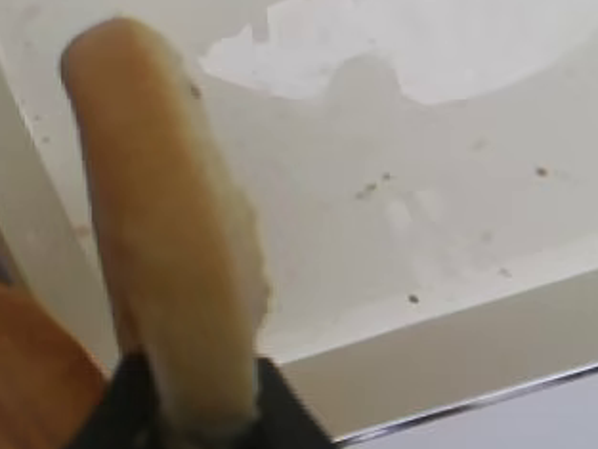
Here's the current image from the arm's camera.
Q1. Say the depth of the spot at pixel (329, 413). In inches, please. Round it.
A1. About 9 in from the camera.

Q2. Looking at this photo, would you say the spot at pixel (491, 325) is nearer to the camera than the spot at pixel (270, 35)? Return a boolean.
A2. False

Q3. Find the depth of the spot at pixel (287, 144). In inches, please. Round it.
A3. 9 in, roughly.

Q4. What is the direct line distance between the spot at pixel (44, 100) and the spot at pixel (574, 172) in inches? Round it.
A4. Roughly 5 in.

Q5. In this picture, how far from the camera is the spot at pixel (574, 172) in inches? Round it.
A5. Depth: 9 in.

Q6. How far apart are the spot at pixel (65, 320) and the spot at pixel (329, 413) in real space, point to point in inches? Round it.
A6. Looks like 3 in.

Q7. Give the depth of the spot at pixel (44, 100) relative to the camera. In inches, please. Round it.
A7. Its depth is about 8 in.

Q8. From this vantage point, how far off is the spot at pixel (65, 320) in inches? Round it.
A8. Its depth is about 9 in.

